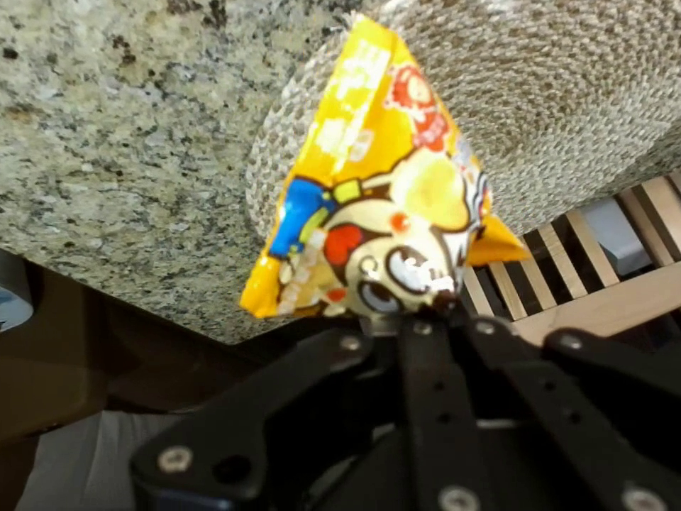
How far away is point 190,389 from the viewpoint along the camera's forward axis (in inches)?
87.62

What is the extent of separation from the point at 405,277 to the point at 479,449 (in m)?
0.061

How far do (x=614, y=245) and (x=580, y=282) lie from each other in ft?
1.899

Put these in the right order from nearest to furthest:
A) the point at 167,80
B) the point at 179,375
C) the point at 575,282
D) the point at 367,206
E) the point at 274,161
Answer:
the point at 367,206, the point at 167,80, the point at 274,161, the point at 575,282, the point at 179,375

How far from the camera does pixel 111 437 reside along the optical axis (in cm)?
226.8

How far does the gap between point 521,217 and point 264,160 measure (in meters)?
0.309

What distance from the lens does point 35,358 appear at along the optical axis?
5.503 feet

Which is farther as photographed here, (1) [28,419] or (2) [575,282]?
(1) [28,419]

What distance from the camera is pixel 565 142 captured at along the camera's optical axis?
44.4 cm

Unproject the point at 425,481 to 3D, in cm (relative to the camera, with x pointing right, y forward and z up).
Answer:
(1.2, 7.2, -3.1)

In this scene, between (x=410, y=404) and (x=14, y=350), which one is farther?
(x=14, y=350)

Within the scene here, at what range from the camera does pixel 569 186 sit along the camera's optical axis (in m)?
0.518

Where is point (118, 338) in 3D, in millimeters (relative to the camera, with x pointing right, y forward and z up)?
(-769, 1793, -289)

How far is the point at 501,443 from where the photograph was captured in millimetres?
92

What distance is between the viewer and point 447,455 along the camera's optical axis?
7.7 centimetres

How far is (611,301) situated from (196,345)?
5.957ft

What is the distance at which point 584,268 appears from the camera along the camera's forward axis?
801 millimetres
